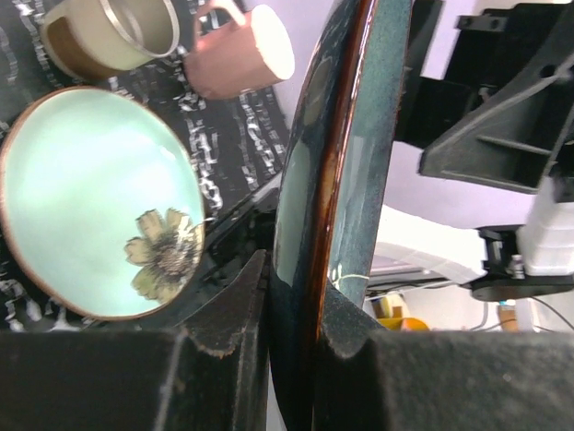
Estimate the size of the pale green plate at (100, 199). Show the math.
Actual span ~ 18.8 cm
Edges: (71, 88), (128, 319)
Span in pixels = sqrt((128 - 71)**2 + (319 - 88)**2) = 238 px
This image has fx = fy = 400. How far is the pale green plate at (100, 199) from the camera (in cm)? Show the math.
Distance from the camera = focal length * actual span / span in pixels = 400 * 18.8 / 238 = 31.6 cm
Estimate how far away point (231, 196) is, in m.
0.521
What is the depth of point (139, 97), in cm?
40.7
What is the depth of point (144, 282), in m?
0.355
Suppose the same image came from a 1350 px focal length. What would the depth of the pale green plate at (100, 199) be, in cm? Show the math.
Distance from the camera = focal length * actual span / span in pixels = 1350 * 18.8 / 238 = 106.6 cm
